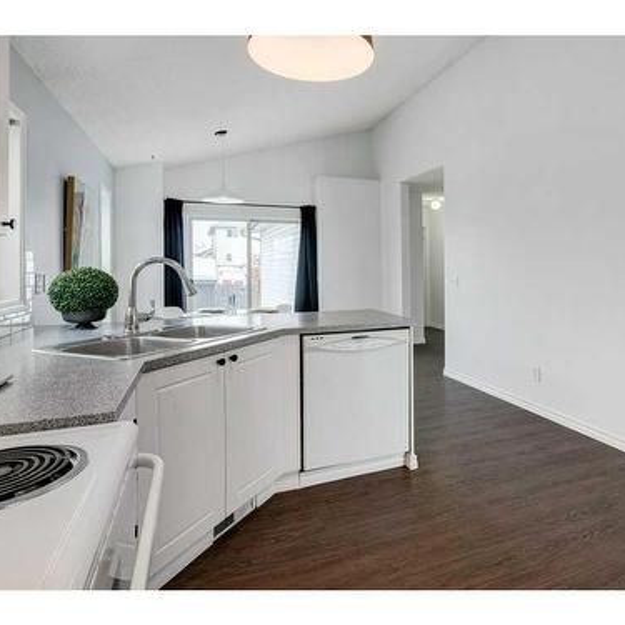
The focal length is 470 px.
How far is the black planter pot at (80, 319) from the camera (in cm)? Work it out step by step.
Edges: (60, 316), (106, 312)
Physical size ≈ 22.2 cm
Size in the image = √((106 − 60)² + (316 − 312)²) = 46 px
Depth = focal length × physical size ÷ size in the image = 470 × 22.2 ÷ 46 = 226.8 cm
